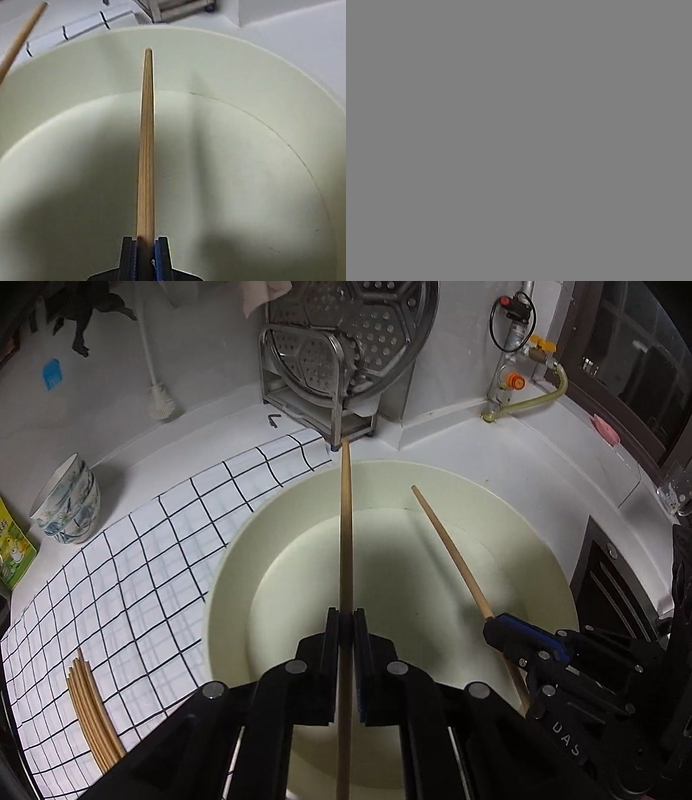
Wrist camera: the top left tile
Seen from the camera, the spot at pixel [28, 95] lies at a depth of 24.1 centimeters.
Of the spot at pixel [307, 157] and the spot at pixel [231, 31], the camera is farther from the spot at pixel [231, 31].
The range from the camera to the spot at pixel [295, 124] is 19.9 centimeters.
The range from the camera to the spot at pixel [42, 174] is 22.9 centimeters.
